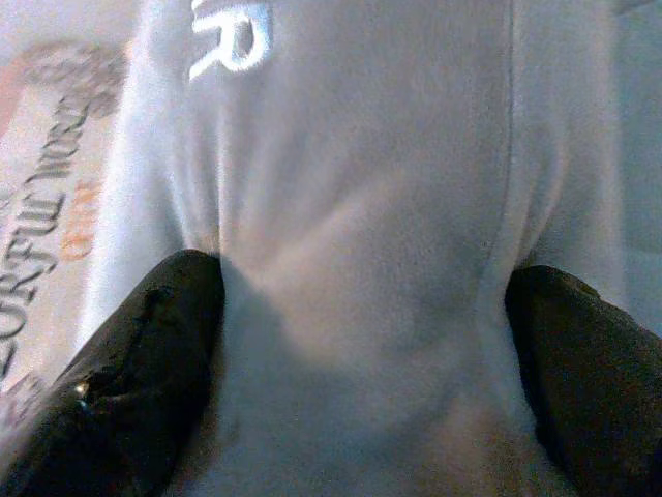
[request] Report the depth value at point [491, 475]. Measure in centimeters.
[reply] around 7.5 cm
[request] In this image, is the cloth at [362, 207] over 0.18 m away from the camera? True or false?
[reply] false
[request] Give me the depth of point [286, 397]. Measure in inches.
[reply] around 3.1 in
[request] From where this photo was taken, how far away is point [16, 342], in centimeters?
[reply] around 52.1 cm
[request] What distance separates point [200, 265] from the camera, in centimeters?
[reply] around 8.8 cm
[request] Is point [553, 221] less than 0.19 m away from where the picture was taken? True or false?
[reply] true
